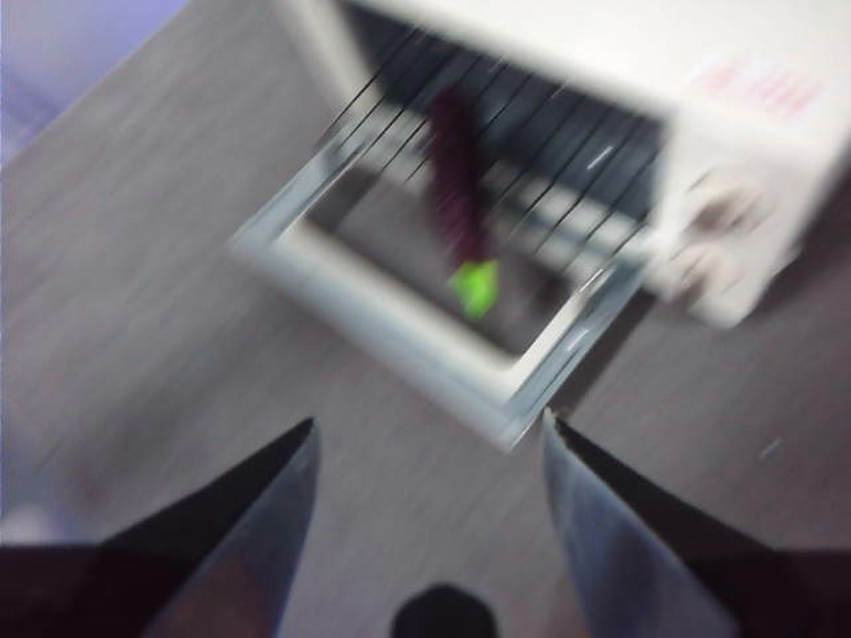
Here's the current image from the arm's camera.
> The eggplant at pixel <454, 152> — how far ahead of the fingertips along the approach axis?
~0.297 m.
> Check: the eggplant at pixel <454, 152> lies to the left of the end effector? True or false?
False.
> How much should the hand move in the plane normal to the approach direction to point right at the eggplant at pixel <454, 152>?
0.013 m to the right / 0.030 m up.
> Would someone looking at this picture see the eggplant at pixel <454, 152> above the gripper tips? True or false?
True.
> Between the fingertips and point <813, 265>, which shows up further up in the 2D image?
Point <813, 265>.
